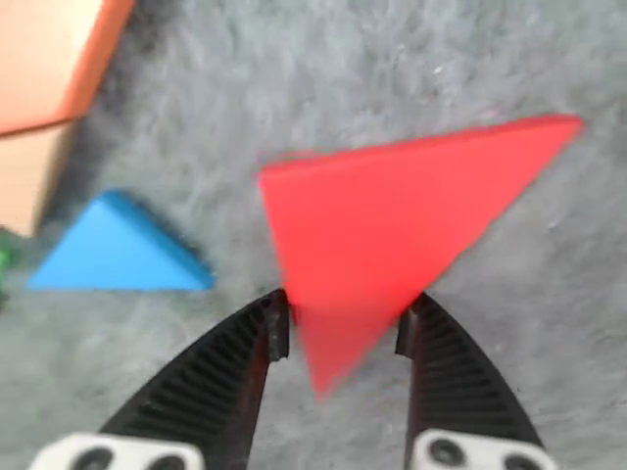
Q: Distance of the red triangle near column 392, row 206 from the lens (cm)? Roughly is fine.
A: Around 10 centimeters.
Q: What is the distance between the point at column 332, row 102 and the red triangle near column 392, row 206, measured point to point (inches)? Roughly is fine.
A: Around 1 inch.
